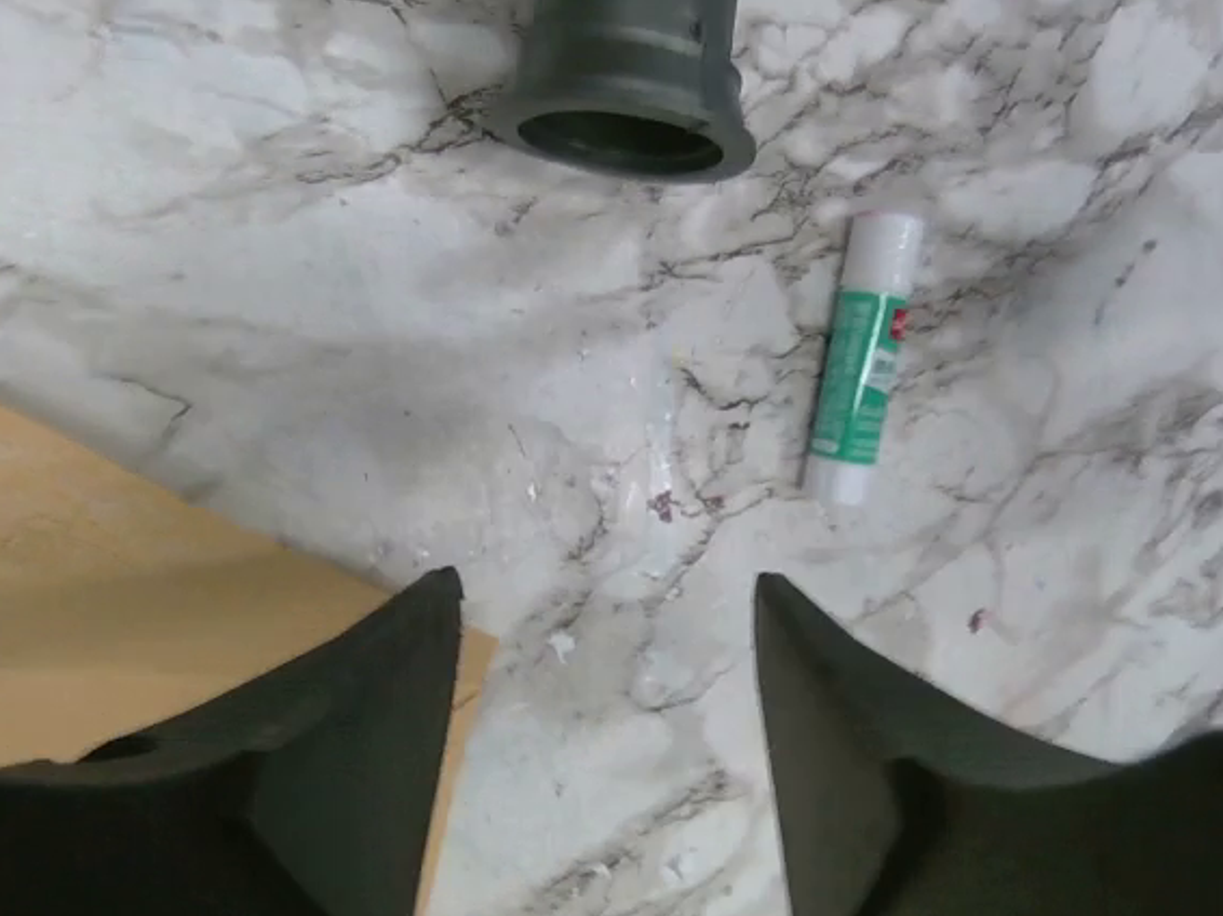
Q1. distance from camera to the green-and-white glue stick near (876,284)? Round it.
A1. 9 in.

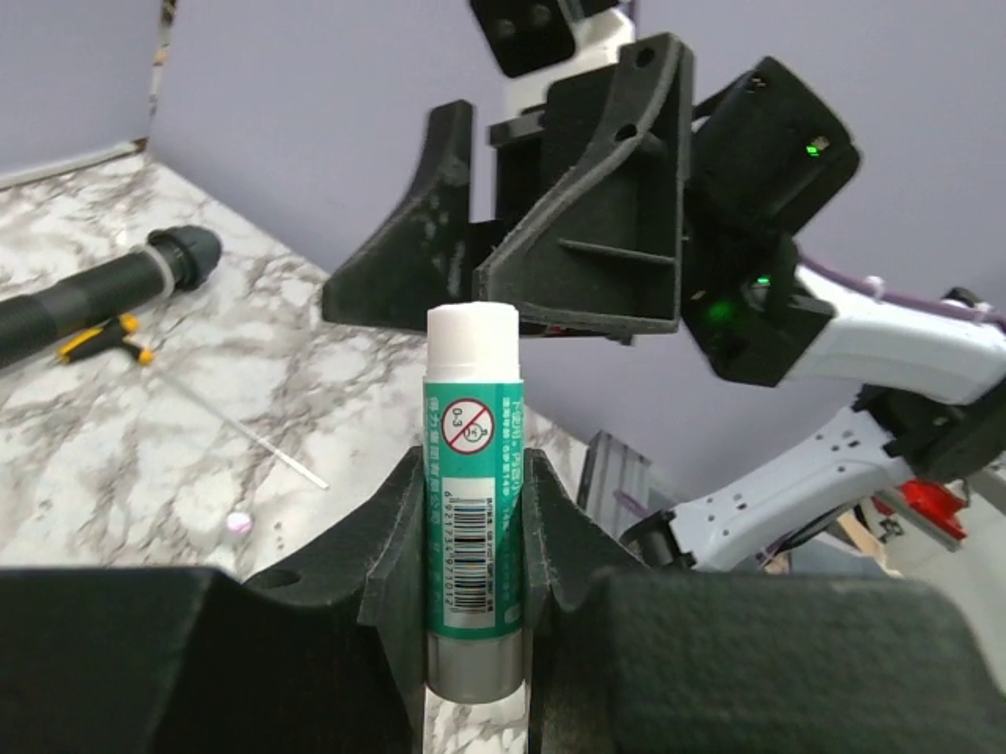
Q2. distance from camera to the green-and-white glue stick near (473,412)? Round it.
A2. 4 in.

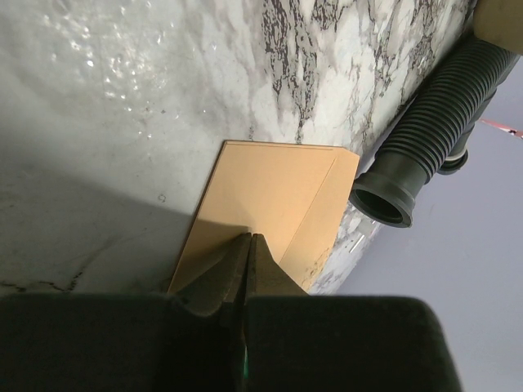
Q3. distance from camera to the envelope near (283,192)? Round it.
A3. 6 in.

